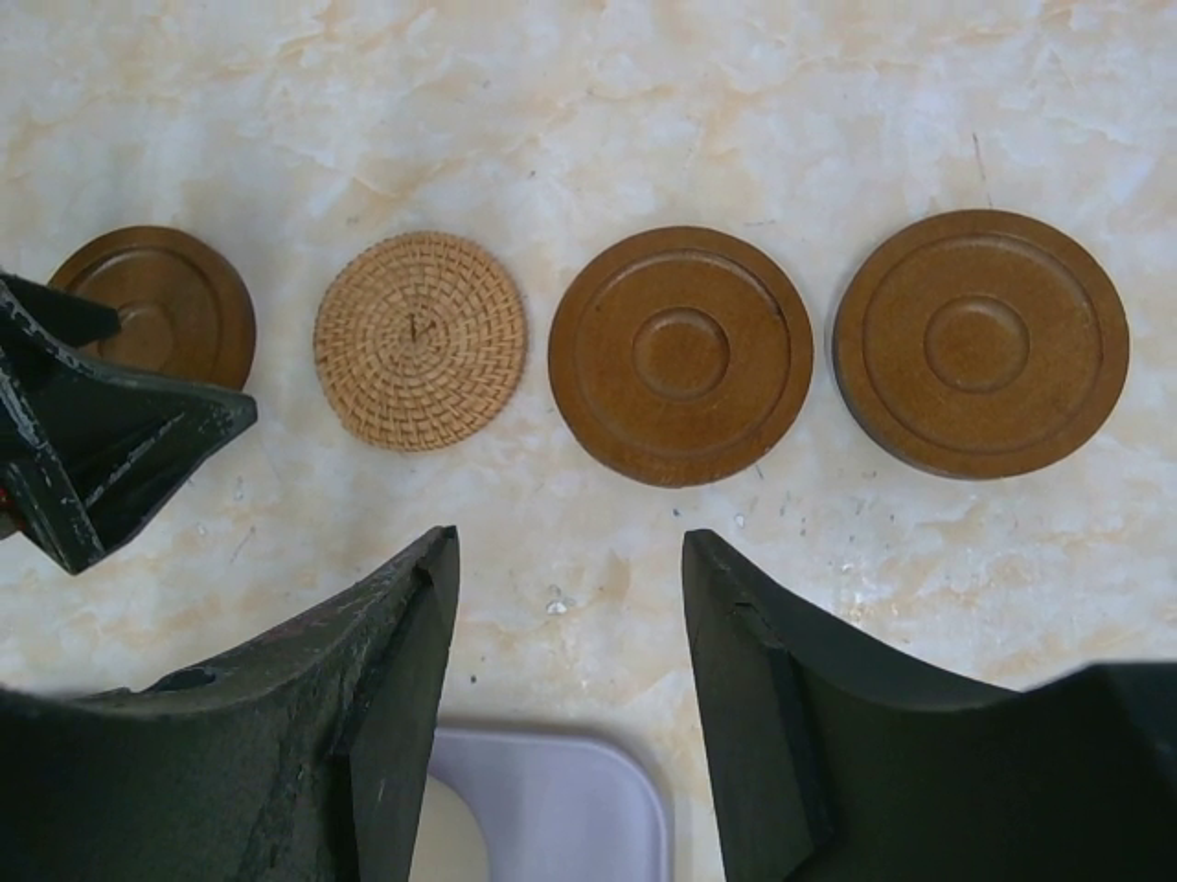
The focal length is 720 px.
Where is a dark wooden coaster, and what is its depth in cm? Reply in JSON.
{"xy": [982, 329], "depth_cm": 28.7}
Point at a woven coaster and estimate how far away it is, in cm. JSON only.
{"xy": [423, 322], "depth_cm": 31.8}
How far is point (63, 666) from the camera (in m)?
0.325
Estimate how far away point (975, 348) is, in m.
0.287
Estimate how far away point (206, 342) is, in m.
0.327
